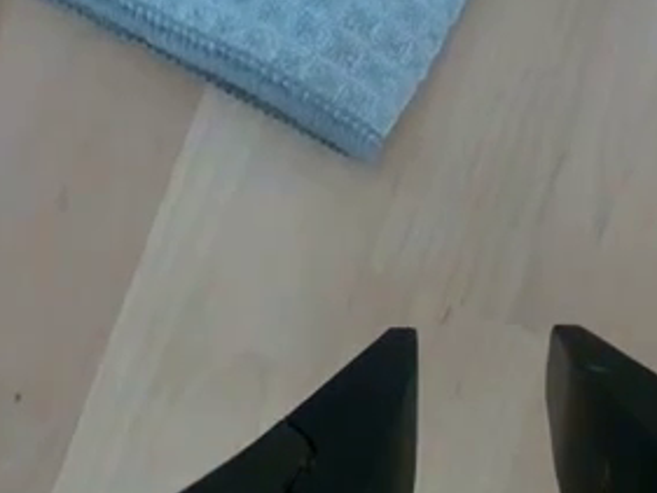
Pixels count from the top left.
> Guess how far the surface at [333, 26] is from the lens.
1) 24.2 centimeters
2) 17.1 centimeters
2) 17.1 centimeters
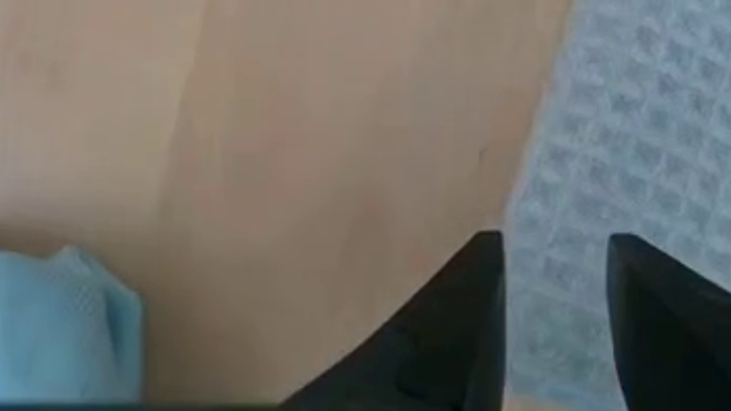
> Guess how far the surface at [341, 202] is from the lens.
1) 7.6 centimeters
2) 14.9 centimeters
2) 14.9 centimeters
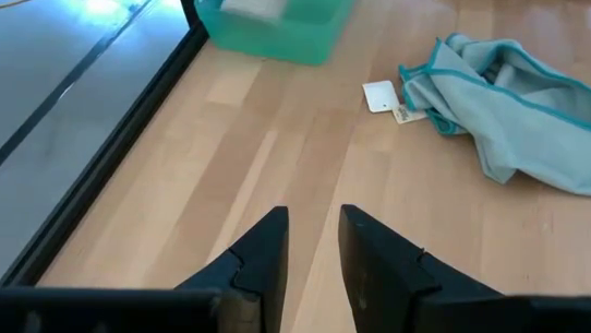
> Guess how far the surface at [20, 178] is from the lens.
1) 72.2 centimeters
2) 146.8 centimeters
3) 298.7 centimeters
2) 146.8 centimeters
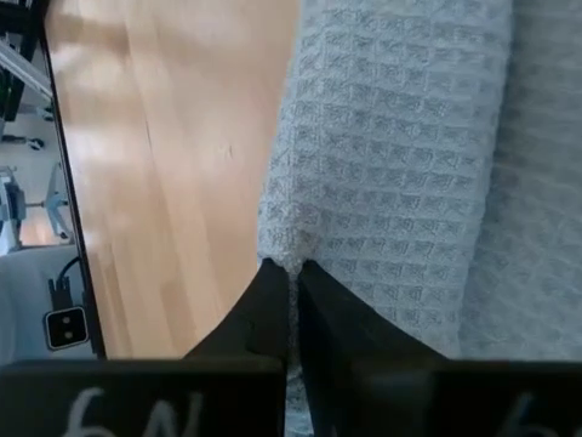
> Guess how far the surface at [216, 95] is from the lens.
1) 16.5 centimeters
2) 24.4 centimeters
2) 24.4 centimeters
